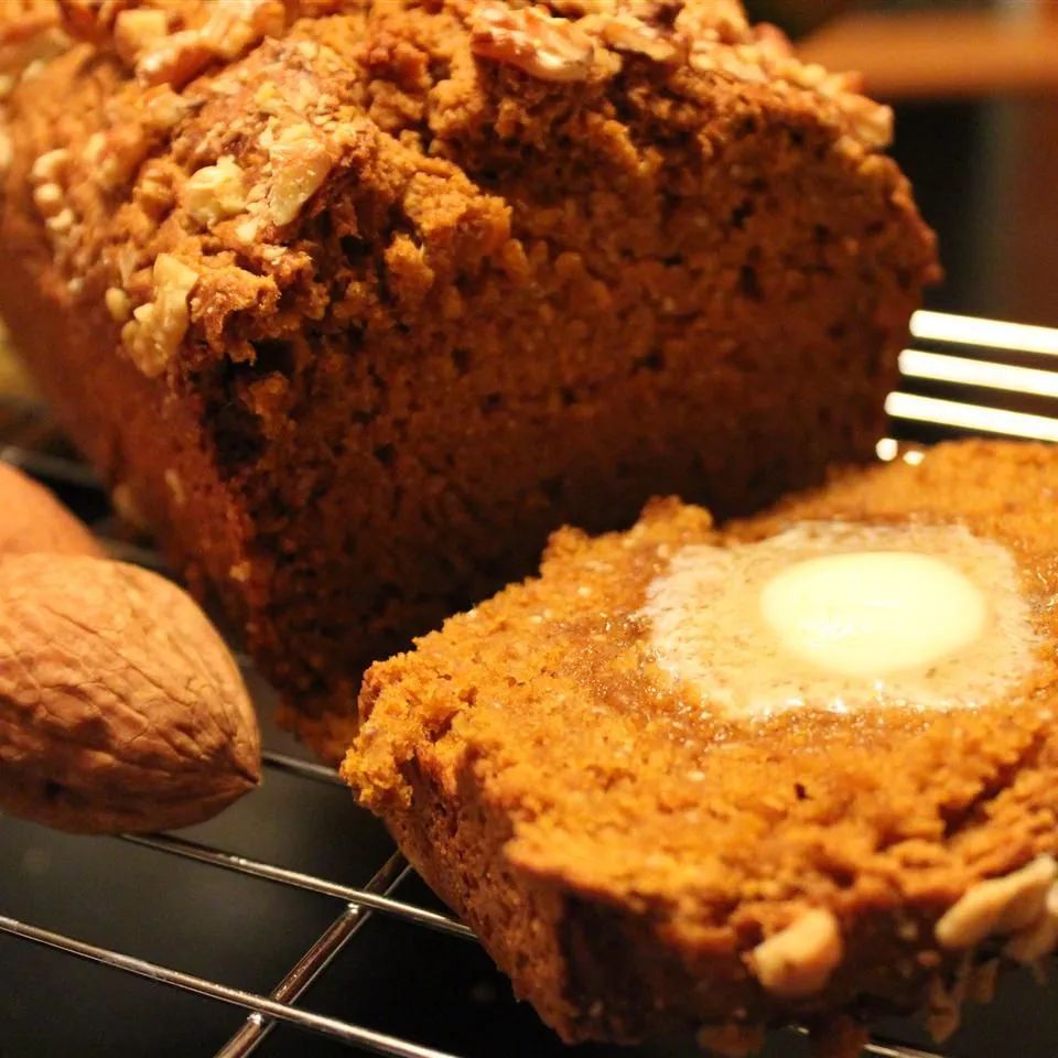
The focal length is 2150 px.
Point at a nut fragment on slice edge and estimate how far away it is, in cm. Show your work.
Pixel: (799, 956)
Edge pixels: (763, 985), (838, 924)
Apparent size = sqrt((838 - 763)**2 + (985 - 924)**2) = 97 px
Physical size ~ 1.0 cm
Depth = focal length * physical size / apparent size = 2150 * 1.0 / 97 = 22.2 cm
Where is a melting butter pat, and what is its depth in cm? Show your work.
Pixel: (843, 621)
Edge pixels: (648, 624), (1032, 617)
Apparent size = sqrt((1032 - 648)**2 + (624 - 617)**2) = 384 px
Physical size ~ 4.8 cm
Depth = focal length * physical size / apparent size = 2150 * 4.8 / 384 = 26.9 cm
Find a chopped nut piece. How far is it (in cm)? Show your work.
Pixel: (161, 316)
Edge pixels: (142, 371), (180, 260)
Apparent size = sqrt((180 - 142)**2 + (371 - 260)**2) = 117 px
Physical size ~ 1.5 cm
Depth = focal length * physical size / apparent size = 2150 * 1.5 / 117 = 27.6 cm
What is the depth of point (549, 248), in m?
0.300
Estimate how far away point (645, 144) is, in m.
0.299
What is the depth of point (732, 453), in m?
0.333
